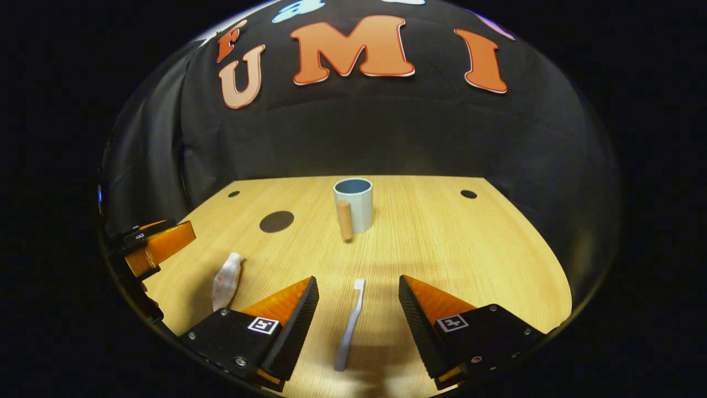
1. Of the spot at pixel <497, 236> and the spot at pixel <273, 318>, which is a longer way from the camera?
spot at pixel <497, 236>
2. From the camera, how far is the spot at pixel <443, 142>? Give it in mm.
468
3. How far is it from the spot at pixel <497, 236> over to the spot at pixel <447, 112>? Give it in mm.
403
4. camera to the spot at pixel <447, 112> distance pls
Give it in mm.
399
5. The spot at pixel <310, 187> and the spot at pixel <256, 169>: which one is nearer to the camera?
spot at pixel <310, 187>
